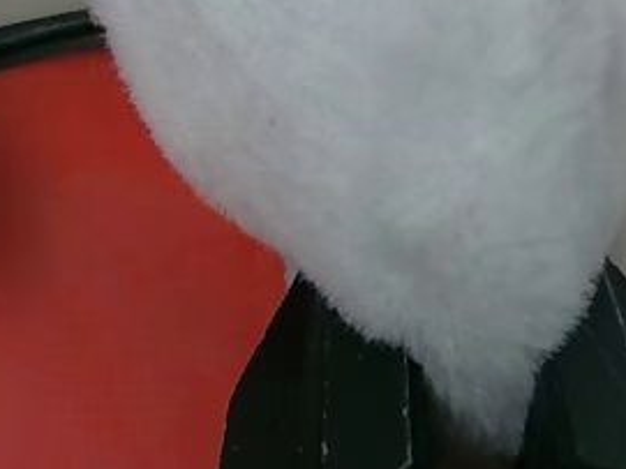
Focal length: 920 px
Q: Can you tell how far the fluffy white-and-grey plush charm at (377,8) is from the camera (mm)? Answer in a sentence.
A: That's 61 mm.
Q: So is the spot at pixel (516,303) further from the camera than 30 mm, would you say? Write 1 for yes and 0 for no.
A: 1
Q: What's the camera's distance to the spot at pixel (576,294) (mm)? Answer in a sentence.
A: I'd estimate 68 mm.
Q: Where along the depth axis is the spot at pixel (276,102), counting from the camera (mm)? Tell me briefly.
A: Roughly 64 mm from the viewpoint.
